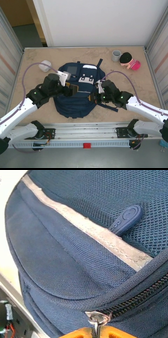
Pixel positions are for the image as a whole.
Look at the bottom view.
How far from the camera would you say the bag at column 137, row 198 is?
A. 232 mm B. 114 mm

B

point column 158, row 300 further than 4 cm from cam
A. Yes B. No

A

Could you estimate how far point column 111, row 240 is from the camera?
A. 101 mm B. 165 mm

A

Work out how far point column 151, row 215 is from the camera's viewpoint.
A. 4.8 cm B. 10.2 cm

B

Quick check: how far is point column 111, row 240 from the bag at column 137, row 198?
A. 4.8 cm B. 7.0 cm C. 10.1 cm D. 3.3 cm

D

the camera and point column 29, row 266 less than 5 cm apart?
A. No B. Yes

A

